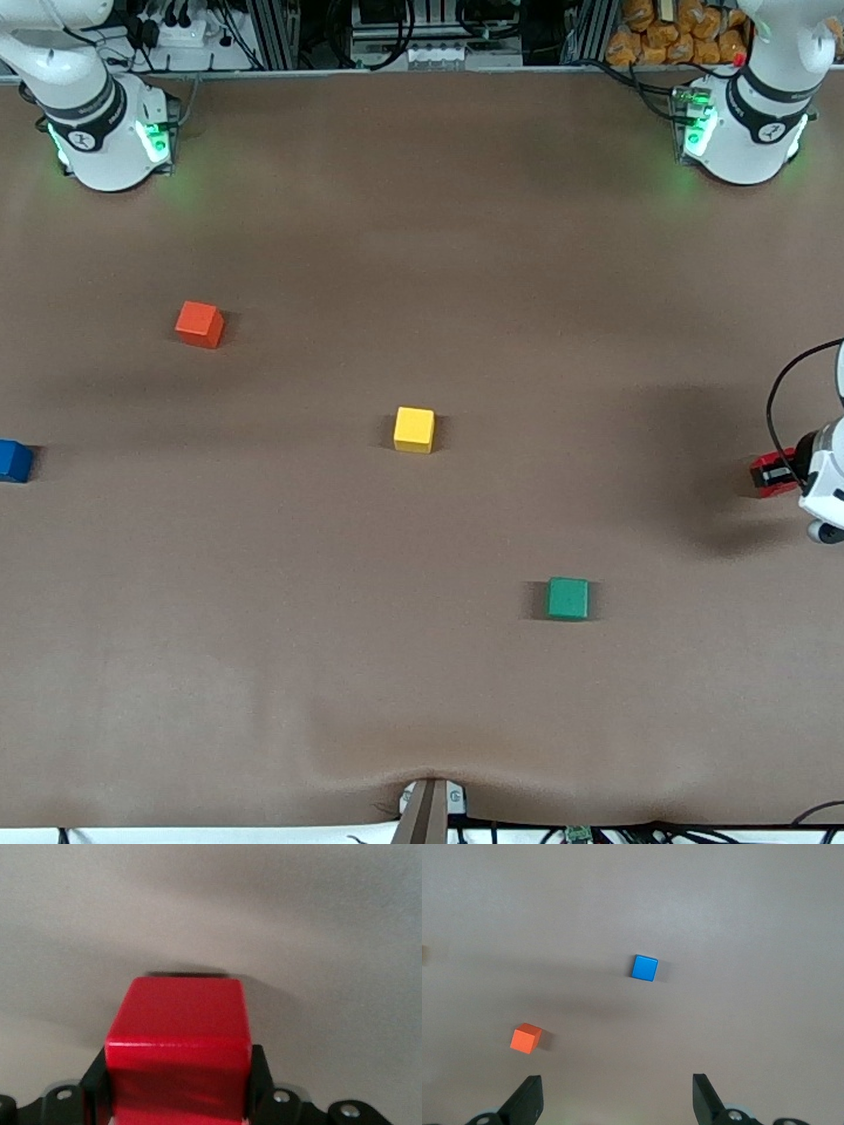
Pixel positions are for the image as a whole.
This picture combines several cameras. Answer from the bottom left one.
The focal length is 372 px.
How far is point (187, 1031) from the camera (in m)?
0.126
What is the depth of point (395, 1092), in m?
0.188
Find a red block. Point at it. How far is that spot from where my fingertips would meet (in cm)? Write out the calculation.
Where the fingertips would meet: pixel (182, 1078), depth ≈ 16.4 cm
Red block: pixel (179, 1031), depth ≈ 12.6 cm
Forward = object depth - fingertip depth = 12.6 - 16.4 = -3.8 cm
Right of the fingertips ≈ 0.1 cm
Down from the fingertips ≈ -3.1 cm
Total distance = √(forward² + right² + down²) = √((-3.8)² + 0.1² + (-3.1)²) = 4.9 cm
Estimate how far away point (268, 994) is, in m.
0.175
